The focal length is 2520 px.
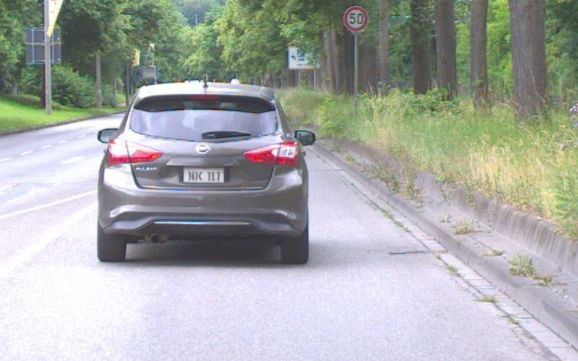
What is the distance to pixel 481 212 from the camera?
86.6ft

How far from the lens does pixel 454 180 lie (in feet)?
102

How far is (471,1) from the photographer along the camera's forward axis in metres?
54.5

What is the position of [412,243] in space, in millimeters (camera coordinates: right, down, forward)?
(1201, 618, 24611)

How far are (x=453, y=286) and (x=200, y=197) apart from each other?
6.99 ft

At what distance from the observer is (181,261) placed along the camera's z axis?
21.5m

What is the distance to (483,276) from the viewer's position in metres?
20.2

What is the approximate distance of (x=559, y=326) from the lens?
16109 mm

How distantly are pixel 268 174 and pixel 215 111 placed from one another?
2.45 feet

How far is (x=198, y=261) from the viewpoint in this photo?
21.5 m

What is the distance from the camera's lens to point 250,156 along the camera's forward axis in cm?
1995

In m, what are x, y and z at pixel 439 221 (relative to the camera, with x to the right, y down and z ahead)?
(1.63, 0.44, 27.30)

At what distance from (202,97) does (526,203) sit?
4425 mm

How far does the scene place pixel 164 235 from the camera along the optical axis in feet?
65.1

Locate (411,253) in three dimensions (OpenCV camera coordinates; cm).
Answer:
(114, 67, 2338)

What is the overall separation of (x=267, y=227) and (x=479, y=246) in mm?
3082
